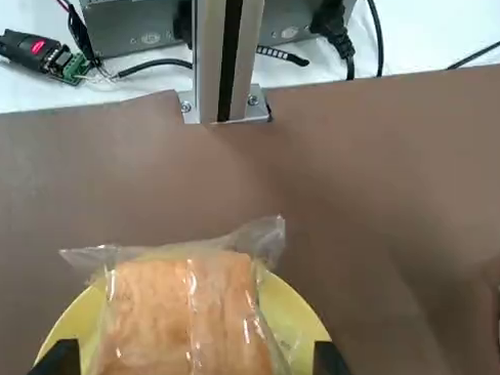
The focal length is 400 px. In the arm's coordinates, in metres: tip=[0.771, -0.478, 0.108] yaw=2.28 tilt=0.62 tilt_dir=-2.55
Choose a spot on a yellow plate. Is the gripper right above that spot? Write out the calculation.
Yellow plate: at (296, 327)
Going straight down, the gripper lands at: (198, 353)
Gap right in the picture ≈ 0.063 m
Gap up in the picture ≈ 0.029 m
Picture right, in the arm's axes = (cos(yaw), sin(yaw)) = (cos(2.28), sin(2.28)) = (-0.651, 0.759)
Picture up, in the arm's axes = (-sin(yaw), cos(yaw)) = (-0.759, -0.651)
Move = gap right × picture right + gap up × picture up = 0.063 × (-0.651, 0.759) + 0.029 × (-0.759, -0.651) = (-0.063, 0.029) m
Target = tip + move = (0.771, -0.478) + (-0.063, 0.029) = (0.708, -0.449) m
Length of the move = √((-0.063)² + 0.029²) = 0.069 m
Lined up (within 0.02 m)? 0.069 ≥ 0.02, so no
